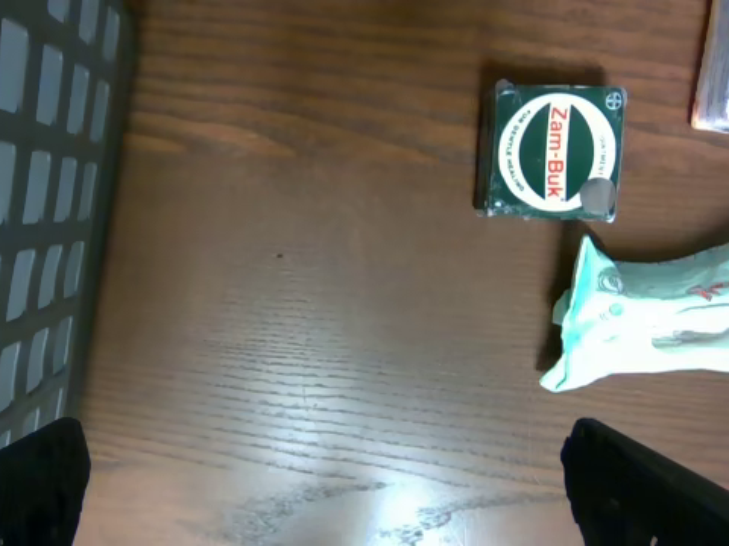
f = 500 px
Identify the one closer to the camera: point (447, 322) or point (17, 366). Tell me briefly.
point (17, 366)

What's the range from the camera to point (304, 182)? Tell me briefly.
Around 26.5 centimetres.

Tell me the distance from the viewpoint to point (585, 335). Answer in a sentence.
The depth is 24.4 centimetres.

